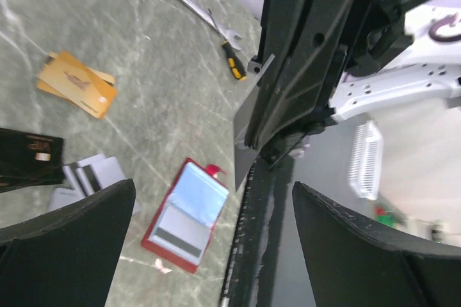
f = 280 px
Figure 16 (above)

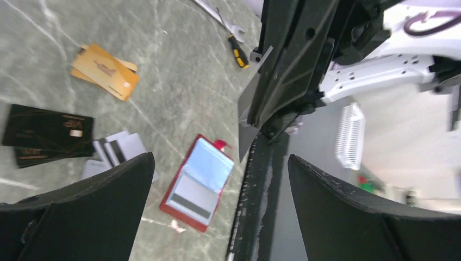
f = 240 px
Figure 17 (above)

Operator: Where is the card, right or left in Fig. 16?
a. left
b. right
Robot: a
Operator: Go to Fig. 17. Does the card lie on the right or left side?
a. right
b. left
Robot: b
